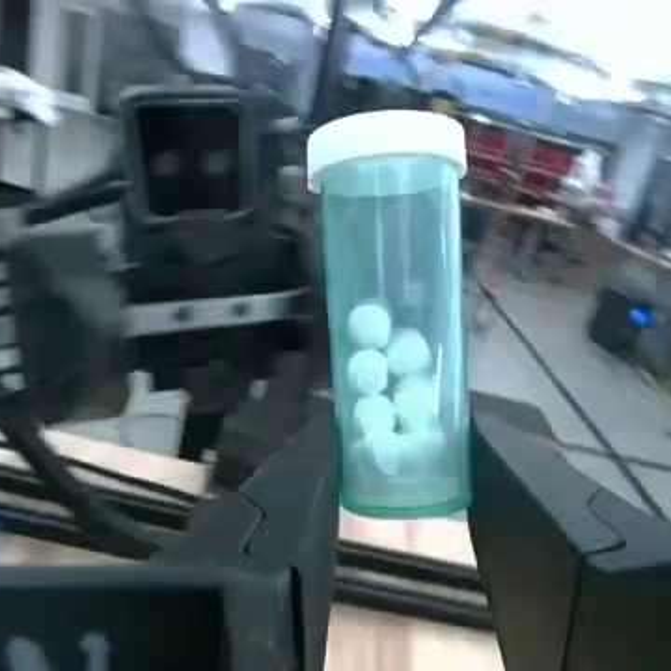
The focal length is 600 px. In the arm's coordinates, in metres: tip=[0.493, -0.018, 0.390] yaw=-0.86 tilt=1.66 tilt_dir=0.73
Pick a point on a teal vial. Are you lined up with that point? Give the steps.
Teal vial: at (392, 319)
Spot straight below the gripper: (393, 441)
Error right in the picture ~ -0.006 m
Error up in the picture ~ -0.004 m
Picture right, in the arm's axes = (cos(yaw), sin(yaw)) = (cos(-0.86), sin(-0.86)) = (0.652, -0.758)
Picture up, in the arm's axes = (-sin(yaw), cos(yaw)) = (0.758, 0.652)
Move = error right * picture right + error up * picture up = -0.006 * (0.652, -0.758) + (-0.004) * (0.758, 0.652) = (-0.007, 0.002) m
New position = tip + move = (0.493, -0.018) + (-0.007, 0.002) = (0.486, -0.016) m
Distance to move = sqrt((-0.007)**2 + 0.002**2) = 0.007 m
Lined up (within 0.02 m)? 0.007 < 0.02, so yes
